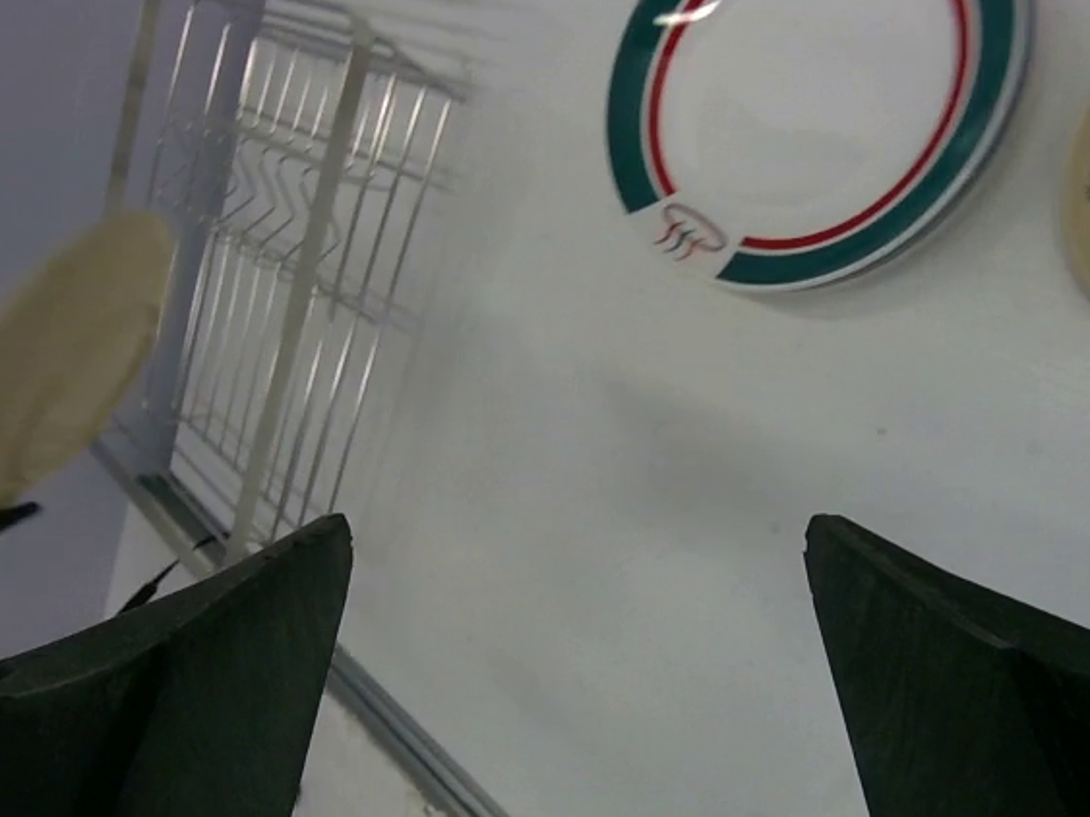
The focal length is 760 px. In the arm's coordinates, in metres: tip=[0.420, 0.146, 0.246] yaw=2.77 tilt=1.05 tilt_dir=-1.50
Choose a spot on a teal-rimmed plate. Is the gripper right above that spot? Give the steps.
Teal-rimmed plate: pixel (817, 109)
Spot straight below the gripper: (911, 485)
Error right in the image ≈ -0.031 m
Error up in the image ≈ 0.181 m
Image right, in the arm's axes = (cos(yaw), sin(yaw)) = (cos(2.77), sin(2.77)) = (-0.932, 0.363)
Image up, in the arm's axes = (-sin(yaw), cos(yaw)) = (-0.363, -0.932)
Move = error right × image right + error up × image up = -0.031 × (-0.932, 0.363) + 0.181 × (-0.363, -0.932) = (-0.037, -0.180) m
Target = tip + move = (0.420, 0.146) + (-0.037, -0.180) = (0.383, -0.034) m
Length of the move = √((-0.037)² + (-0.180)²) = 0.184 m
Lined up (within 0.02 m)? 0.184 ≥ 0.02, so no
